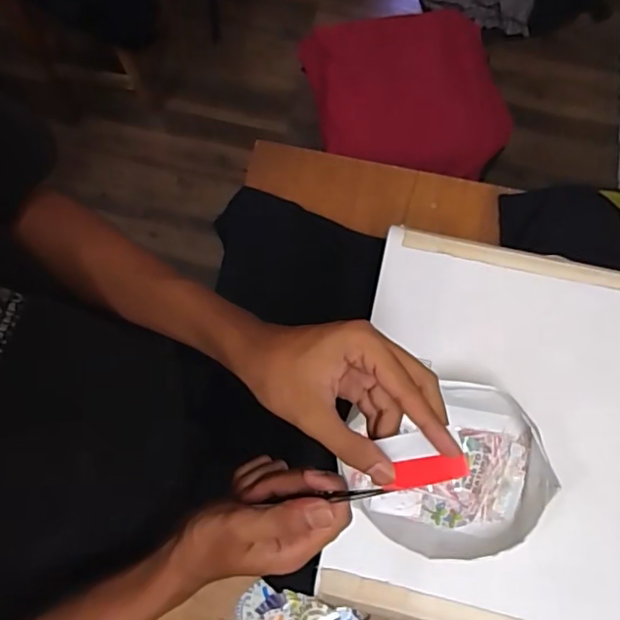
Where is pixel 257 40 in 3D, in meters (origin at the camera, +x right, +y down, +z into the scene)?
(-0.178, -0.915, 1.849)

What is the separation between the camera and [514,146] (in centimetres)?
172.4

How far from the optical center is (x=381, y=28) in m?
1.120

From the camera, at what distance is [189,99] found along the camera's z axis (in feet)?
5.597

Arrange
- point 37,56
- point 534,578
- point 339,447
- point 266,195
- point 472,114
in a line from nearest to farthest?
point 339,447, point 534,578, point 266,195, point 472,114, point 37,56

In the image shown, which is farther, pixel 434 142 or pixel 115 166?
pixel 115 166

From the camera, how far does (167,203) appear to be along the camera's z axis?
1.656 meters

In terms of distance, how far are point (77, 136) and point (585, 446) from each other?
166.9cm

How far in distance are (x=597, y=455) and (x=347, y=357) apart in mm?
380

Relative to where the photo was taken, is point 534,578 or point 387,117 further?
point 387,117

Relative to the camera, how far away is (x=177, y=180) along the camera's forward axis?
166.3 cm

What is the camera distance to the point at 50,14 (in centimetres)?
141.2

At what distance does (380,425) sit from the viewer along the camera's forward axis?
0.373 meters

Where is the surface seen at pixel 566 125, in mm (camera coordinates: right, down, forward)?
(817, -589, 1752)

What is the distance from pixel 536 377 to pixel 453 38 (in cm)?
80.6

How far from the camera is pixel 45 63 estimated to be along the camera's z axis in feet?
5.133

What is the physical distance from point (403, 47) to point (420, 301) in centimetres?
73.1

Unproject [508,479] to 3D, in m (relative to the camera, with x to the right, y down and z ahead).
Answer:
(0.199, 0.169, 0.555)

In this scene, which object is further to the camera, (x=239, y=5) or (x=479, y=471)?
(x=239, y=5)

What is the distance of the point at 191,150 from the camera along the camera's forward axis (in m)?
1.675

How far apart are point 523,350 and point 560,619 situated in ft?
0.858

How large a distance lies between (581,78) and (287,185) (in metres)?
1.484

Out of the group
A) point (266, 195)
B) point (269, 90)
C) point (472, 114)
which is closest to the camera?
point (266, 195)
